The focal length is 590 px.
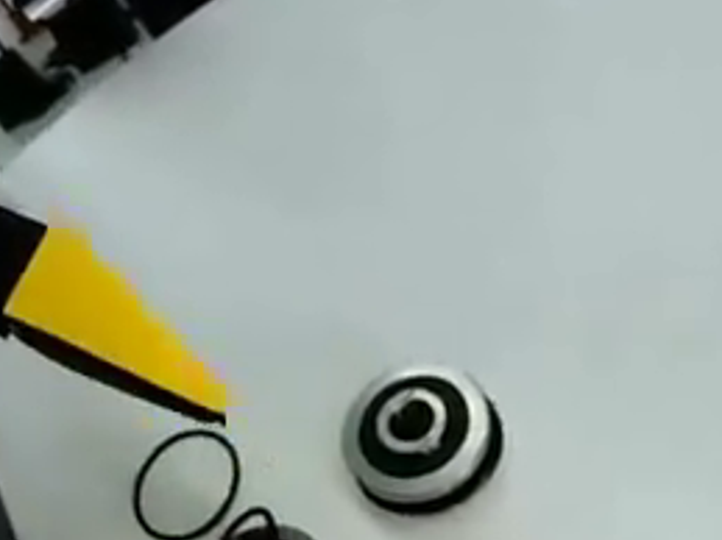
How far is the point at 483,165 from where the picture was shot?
0.780 ft

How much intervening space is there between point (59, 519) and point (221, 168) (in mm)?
199

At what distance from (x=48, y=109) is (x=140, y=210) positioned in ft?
9.455

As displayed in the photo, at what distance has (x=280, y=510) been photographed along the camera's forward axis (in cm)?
17.0

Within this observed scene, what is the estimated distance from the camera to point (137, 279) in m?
0.274

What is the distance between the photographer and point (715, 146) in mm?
197

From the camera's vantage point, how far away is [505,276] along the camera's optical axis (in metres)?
0.197

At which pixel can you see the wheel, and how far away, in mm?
(422, 435), 151 mm

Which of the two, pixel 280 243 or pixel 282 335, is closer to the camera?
pixel 282 335

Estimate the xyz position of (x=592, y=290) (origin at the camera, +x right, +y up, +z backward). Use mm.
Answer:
(75, -7, -181)

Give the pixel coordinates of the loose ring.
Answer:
[188, 482]

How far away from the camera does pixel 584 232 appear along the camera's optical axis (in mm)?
197

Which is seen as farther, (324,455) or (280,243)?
(280,243)

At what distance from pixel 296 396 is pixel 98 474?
86 millimetres

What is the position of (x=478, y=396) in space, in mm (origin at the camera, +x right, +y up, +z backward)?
(32, -33, -153)

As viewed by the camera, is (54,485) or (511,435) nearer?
(511,435)

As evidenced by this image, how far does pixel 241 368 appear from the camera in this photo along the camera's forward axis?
0.214 metres

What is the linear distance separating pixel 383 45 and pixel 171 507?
0.912 feet

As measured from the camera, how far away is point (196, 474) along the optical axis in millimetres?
188
